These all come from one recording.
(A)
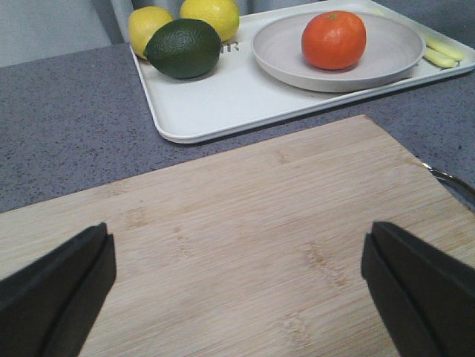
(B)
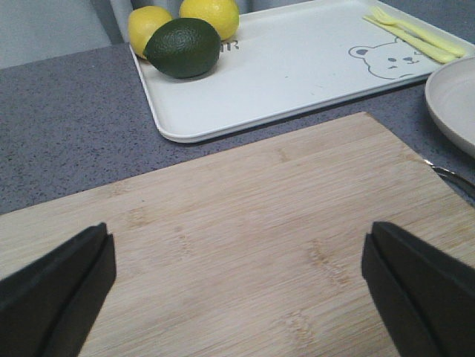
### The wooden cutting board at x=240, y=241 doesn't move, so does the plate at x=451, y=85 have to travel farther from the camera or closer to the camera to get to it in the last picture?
closer

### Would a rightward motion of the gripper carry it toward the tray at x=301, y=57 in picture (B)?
Yep

